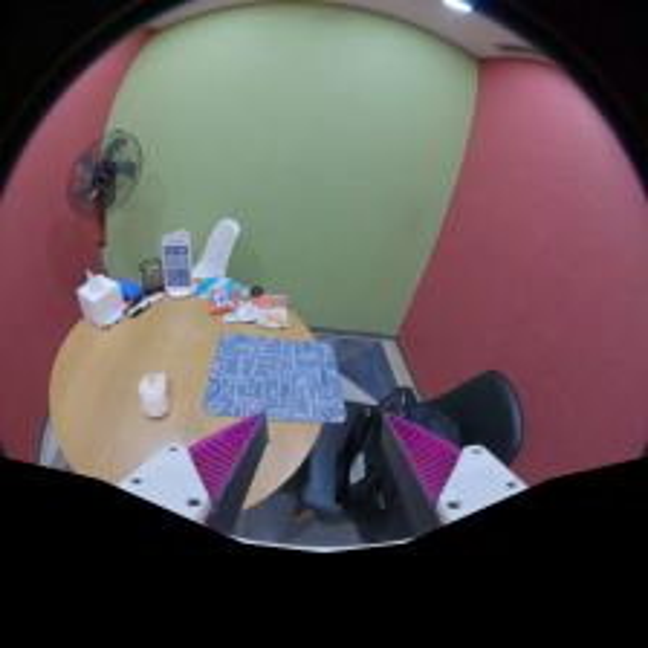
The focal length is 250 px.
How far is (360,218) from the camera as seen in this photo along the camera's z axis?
1435 mm

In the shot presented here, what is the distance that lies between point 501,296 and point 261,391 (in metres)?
1.143

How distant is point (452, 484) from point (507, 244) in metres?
1.303

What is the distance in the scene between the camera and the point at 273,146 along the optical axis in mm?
1106

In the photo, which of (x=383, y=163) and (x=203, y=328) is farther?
(x=383, y=163)

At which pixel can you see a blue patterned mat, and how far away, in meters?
(276, 371), 0.572 meters

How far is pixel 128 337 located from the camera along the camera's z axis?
0.528m

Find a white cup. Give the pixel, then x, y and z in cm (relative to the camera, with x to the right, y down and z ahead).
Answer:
(154, 394), at (-32.8, 13.8, 39.3)

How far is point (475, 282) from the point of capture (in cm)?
119.4

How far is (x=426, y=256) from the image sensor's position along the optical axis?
64.24 inches

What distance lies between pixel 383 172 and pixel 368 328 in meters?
1.168

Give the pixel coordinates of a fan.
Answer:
(111,175)

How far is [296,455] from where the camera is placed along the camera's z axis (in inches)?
16.43

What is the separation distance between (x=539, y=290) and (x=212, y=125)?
5.948 feet

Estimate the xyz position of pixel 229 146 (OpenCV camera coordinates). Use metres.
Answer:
(-0.519, -0.973, 1.062)

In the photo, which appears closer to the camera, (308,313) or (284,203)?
(284,203)

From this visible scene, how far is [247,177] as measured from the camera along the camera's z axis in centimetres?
120.2

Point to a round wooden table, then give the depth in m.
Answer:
[131, 354], 0.488 m

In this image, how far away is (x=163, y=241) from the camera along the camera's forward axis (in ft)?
2.027

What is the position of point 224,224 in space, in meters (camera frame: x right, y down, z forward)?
(-0.511, -0.505, 1.152)

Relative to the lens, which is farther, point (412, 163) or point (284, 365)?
point (412, 163)
